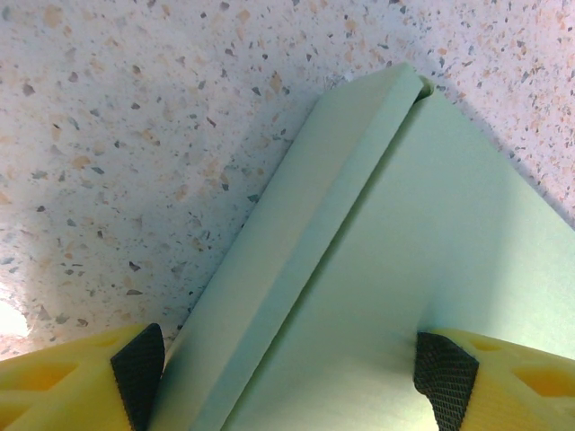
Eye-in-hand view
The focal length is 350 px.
* **camera depth of the spot at pixel (x=358, y=332):** 3.2 inches
* **estimated 3D distance, the spot at pixel (x=210, y=392) to the spot at pixel (x=571, y=152):** 6.7 inches
* **the spot at pixel (x=210, y=392) depth (from camera):** 2.7 inches
* **farther target (the spot at pixel (x=571, y=152), the spot at pixel (x=444, y=145)):** the spot at pixel (x=571, y=152)
* **the spot at pixel (x=290, y=237) depth (from camera):** 2.9 inches
* **camera-to-spot at pixel (x=416, y=23) distance:** 4.3 inches
* **the spot at pixel (x=495, y=224) depth estimate:** 3.4 inches
